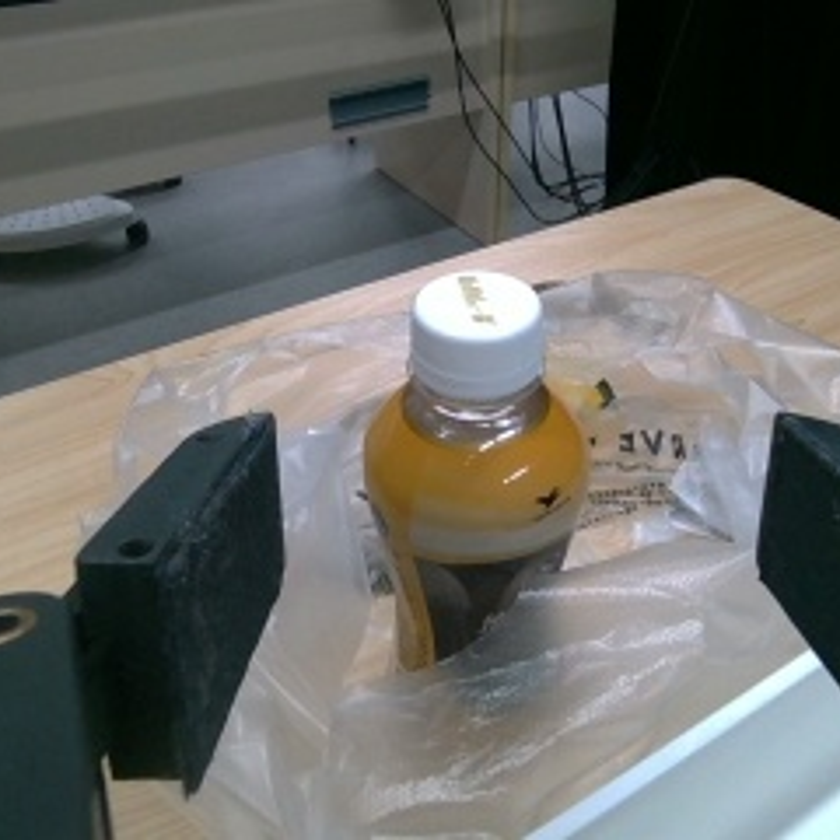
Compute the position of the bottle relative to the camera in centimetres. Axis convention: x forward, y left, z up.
(17.6, -0.7, -0.4)

